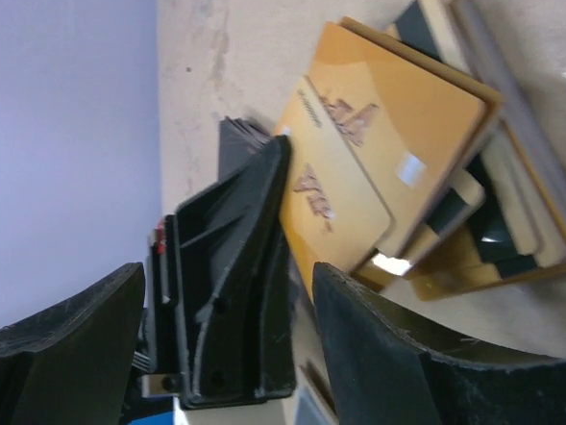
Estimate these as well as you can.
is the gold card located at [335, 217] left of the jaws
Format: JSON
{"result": false}

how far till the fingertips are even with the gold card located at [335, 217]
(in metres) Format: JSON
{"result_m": 0.018}

